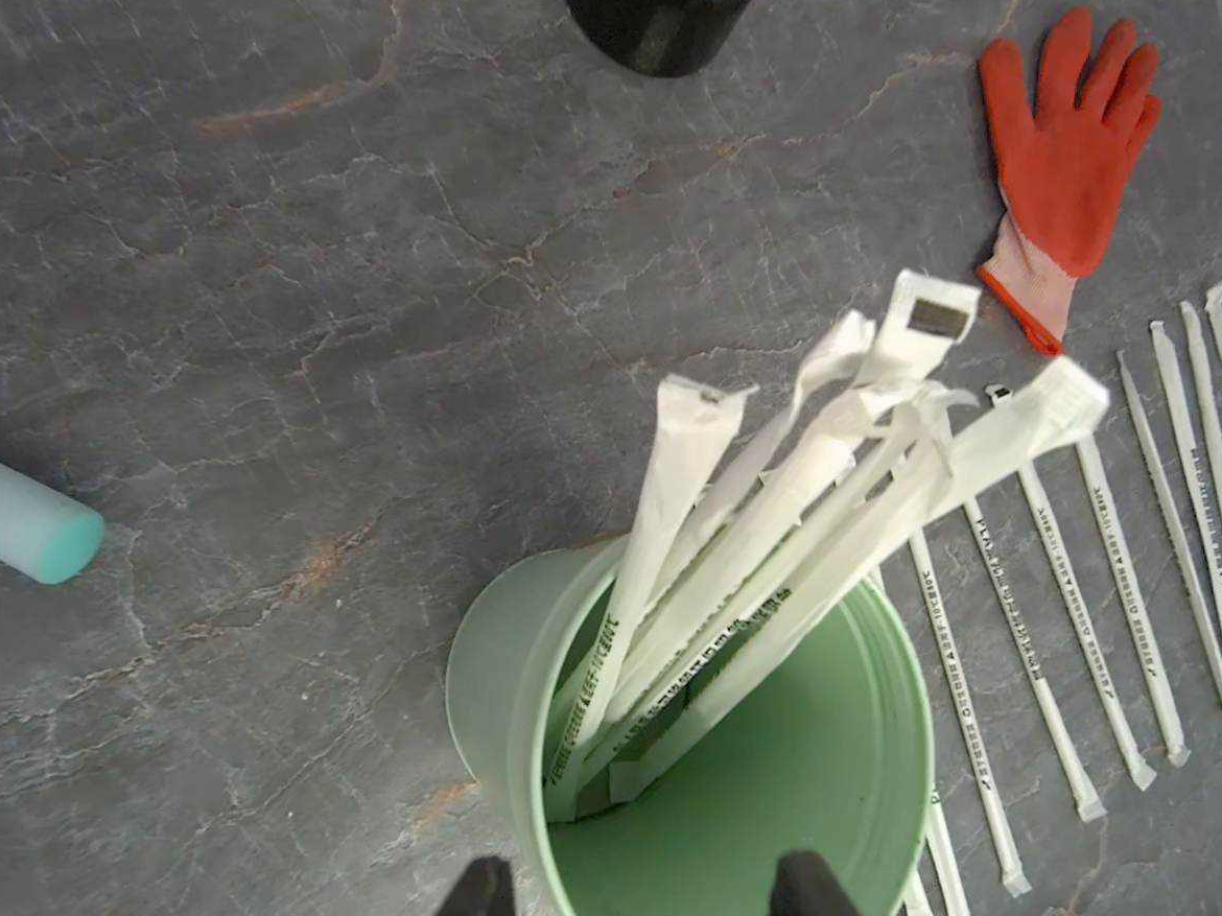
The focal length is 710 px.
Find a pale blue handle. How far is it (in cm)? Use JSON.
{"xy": [27, 524], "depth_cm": 21.7}
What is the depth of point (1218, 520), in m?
0.47
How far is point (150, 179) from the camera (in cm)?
27.1
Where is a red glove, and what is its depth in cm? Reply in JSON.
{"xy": [1072, 146], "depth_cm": 43.7}
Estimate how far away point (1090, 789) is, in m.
0.40
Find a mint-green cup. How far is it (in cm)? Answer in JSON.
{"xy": [806, 773], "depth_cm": 21.2}
